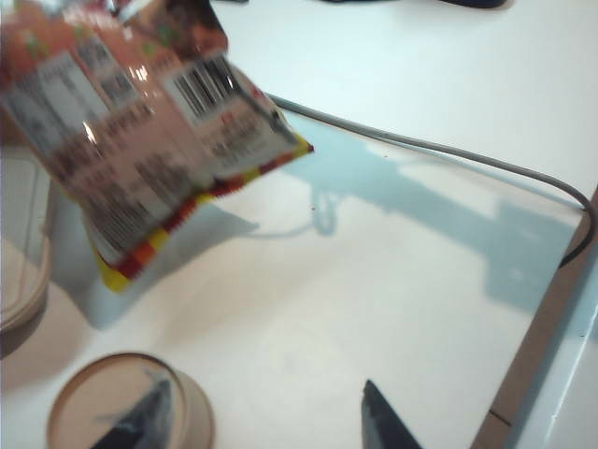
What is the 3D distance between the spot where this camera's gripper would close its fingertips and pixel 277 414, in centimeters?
19.4

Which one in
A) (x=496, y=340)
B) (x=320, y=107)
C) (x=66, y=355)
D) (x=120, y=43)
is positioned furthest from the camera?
(x=320, y=107)

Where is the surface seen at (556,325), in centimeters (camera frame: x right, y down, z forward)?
(21.1, 8.4, 36.0)

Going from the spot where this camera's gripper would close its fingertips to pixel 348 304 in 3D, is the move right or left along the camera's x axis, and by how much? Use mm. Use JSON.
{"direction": "right", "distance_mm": 40}

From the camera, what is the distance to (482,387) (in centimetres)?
30.4

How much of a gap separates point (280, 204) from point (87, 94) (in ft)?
0.57

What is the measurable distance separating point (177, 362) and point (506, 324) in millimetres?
247

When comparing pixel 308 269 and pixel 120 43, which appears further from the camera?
pixel 308 269

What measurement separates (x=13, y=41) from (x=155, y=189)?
94 mm

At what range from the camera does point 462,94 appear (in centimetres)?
47.1

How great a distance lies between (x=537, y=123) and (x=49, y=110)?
463 millimetres

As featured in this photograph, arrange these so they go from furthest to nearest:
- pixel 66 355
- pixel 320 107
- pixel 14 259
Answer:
1. pixel 320 107
2. pixel 14 259
3. pixel 66 355

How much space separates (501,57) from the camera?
0.52 m

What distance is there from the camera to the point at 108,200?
222 mm

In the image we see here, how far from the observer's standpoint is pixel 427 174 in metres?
0.40

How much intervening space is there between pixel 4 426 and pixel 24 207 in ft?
0.48

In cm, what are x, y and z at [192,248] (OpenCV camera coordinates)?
(-8.5, 1.7, 31.7)

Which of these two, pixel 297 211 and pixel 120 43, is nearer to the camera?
pixel 120 43

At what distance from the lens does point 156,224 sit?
0.23 m

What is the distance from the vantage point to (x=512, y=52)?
530mm

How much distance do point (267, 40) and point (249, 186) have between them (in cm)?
19.0

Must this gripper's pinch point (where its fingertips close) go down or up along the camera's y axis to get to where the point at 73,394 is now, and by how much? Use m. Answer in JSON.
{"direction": "down", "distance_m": 0.030}

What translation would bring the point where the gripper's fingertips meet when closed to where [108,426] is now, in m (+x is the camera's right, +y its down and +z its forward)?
(-0.069, 0.041, 0.073)

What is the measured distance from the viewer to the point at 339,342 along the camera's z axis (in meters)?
0.30

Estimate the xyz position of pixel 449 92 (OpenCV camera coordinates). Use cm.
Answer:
(15.7, -14.6, 46.7)

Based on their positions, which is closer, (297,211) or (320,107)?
(297,211)

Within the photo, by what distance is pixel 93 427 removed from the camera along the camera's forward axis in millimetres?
167
